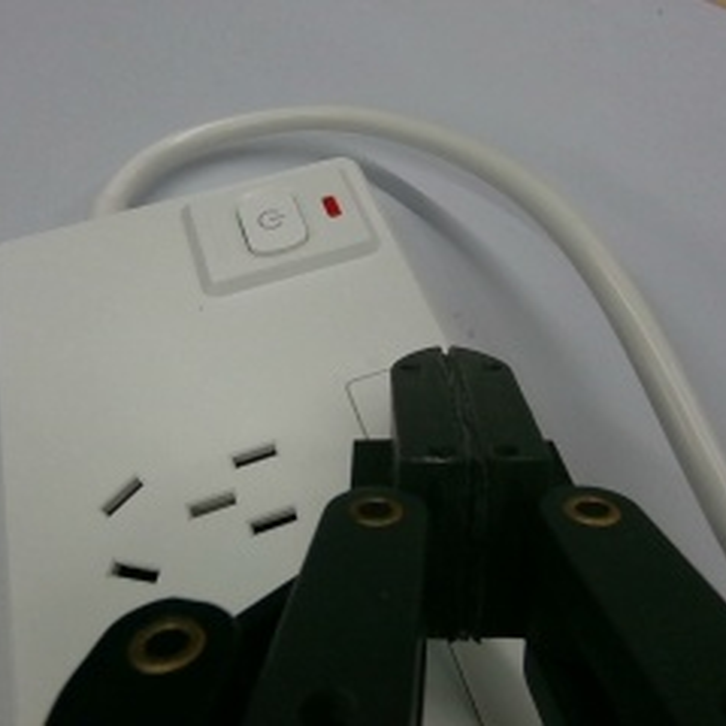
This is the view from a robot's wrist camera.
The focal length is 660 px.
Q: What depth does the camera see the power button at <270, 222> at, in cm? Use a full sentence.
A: Along the camera's viewing axis, the power button at <270, 222> is 14.2 cm out.
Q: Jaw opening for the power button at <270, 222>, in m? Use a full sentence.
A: The power button at <270, 222> is roughly 0.012 m across.
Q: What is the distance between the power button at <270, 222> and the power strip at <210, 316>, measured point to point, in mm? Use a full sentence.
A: The direct distance between the power button at <270, 222> and the power strip at <210, 316> works out to 26 mm.
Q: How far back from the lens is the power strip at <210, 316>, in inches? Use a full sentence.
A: Along the camera's viewing axis, the power strip at <210, 316> is 5.2 in out.
